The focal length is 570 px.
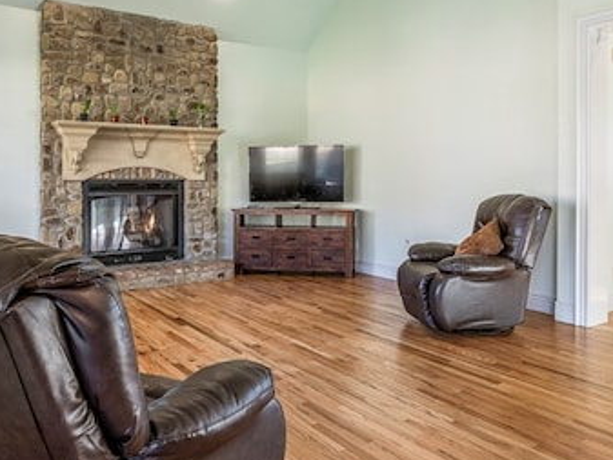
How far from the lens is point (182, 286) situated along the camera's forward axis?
6.07 meters

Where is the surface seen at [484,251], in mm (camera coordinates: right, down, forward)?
(1338, 149, 4276)

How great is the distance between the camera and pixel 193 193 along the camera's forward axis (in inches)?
266

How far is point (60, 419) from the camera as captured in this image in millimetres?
1182

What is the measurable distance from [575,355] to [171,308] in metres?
3.21

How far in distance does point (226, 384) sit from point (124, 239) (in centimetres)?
507

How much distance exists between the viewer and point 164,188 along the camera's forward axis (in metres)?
6.55

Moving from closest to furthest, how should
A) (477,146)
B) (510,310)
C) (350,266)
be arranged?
(510,310) → (477,146) → (350,266)

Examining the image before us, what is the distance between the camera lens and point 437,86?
18.3 feet

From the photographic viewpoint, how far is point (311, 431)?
268 cm

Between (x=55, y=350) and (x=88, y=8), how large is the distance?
226 inches

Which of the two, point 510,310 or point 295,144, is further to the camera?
point 295,144

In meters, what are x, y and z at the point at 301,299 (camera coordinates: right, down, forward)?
(-0.05, 0.63, 5.43)

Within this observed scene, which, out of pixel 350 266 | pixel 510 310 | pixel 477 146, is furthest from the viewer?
pixel 350 266

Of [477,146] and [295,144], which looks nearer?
[477,146]

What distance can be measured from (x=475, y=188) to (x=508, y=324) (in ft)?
5.16

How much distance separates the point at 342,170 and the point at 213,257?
1891mm

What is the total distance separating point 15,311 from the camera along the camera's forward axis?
3.51 ft

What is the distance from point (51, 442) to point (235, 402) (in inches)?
19.9

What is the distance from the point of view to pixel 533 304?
490 centimetres

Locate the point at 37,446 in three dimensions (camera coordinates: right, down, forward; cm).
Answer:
(-57, 45, 124)

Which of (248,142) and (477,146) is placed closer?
(477,146)

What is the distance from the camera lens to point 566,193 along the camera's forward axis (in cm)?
446
